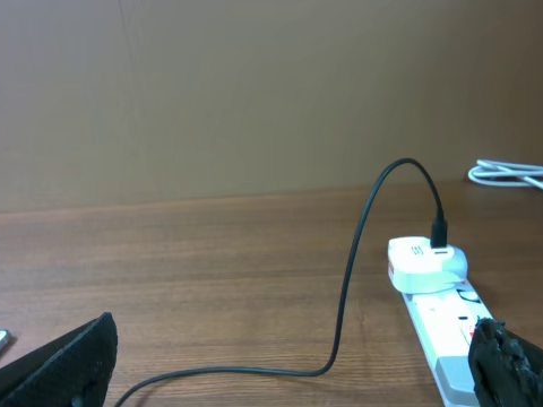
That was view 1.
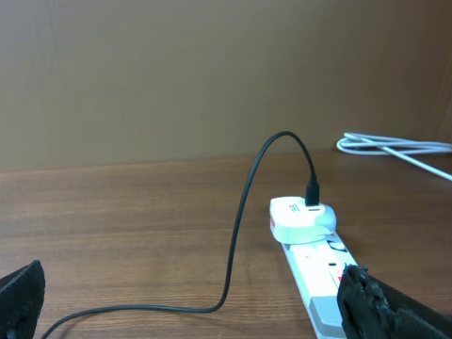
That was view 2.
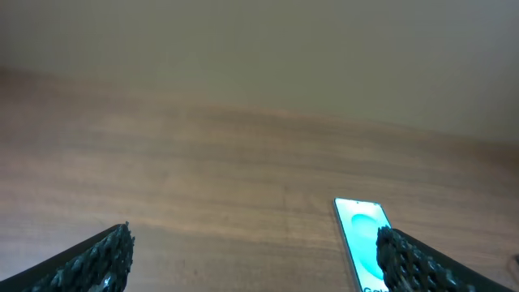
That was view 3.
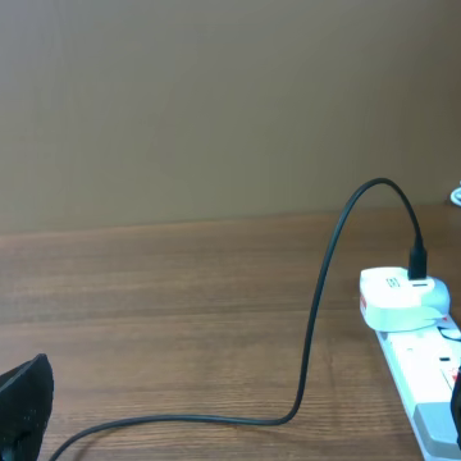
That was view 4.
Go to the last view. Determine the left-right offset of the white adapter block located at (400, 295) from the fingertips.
right 116 mm
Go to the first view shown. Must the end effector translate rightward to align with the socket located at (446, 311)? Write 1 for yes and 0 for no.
1
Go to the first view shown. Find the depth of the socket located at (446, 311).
~317 mm
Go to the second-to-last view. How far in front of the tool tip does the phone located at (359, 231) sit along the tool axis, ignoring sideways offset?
~167 mm
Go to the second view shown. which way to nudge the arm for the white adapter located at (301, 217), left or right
right
